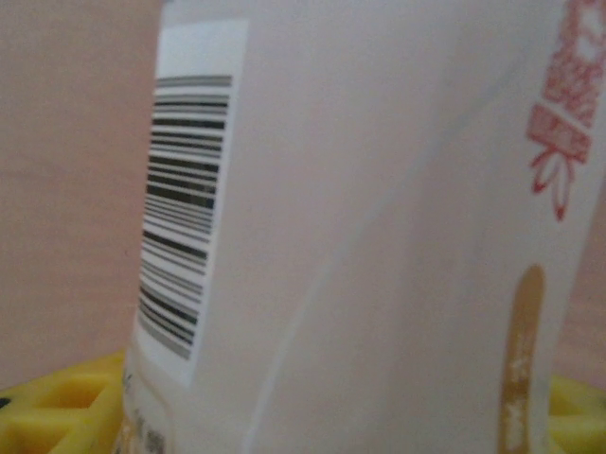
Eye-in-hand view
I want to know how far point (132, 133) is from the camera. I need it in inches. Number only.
12.9

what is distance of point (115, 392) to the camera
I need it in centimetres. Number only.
6.6

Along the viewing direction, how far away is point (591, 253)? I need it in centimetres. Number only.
27.3

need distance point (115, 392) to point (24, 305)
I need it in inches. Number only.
13.1

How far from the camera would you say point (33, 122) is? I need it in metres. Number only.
0.343

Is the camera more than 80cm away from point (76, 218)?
No

